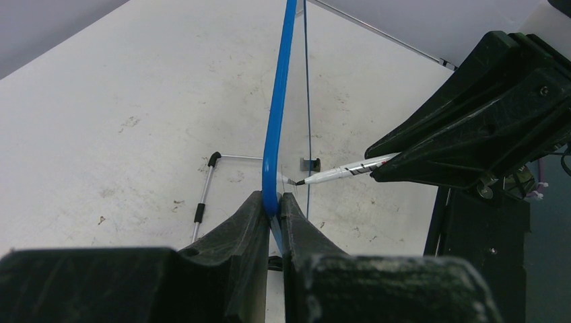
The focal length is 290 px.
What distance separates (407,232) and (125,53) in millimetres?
570

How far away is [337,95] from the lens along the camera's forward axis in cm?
56.5

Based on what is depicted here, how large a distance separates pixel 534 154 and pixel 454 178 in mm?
52

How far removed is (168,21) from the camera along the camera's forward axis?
22.93 inches

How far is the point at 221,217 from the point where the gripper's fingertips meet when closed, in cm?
27.7

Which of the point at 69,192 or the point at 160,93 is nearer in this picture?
the point at 69,192

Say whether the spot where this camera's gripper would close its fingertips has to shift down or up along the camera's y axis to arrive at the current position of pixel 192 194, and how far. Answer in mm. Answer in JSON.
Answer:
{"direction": "down", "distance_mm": 25}

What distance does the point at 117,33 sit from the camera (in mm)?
541

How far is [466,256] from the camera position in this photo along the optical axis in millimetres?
440

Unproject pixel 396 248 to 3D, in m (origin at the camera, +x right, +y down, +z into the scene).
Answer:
(0.168, 0.124, 0.432)

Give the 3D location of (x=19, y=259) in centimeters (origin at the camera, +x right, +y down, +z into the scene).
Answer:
(-3.2, 1.1, 3.5)

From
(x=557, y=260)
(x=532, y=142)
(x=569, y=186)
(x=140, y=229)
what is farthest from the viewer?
(x=569, y=186)

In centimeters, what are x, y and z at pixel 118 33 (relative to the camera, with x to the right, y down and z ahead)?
(-31.1, -24.8, 54.1)

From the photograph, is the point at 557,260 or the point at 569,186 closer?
the point at 557,260

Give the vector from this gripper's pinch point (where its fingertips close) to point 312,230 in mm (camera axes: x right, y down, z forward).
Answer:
(14, 4, -56)

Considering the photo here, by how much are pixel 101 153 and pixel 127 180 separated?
0.06 meters

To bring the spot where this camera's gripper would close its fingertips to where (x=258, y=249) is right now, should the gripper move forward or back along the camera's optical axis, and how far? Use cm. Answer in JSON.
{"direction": "back", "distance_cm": 5.6}

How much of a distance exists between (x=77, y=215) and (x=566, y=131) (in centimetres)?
49.2

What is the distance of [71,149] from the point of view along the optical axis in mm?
415

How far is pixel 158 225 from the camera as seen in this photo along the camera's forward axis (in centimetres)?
38.6

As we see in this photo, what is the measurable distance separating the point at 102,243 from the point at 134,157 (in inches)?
5.02

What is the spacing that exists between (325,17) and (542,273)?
0.65 meters

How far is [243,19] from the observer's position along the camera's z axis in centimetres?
62.7

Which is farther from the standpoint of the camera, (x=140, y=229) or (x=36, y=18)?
(x=36, y=18)

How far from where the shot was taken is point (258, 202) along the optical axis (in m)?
0.12

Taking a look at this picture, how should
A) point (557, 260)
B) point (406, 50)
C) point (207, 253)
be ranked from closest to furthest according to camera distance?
point (207, 253) < point (557, 260) < point (406, 50)

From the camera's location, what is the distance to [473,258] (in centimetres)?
44.0
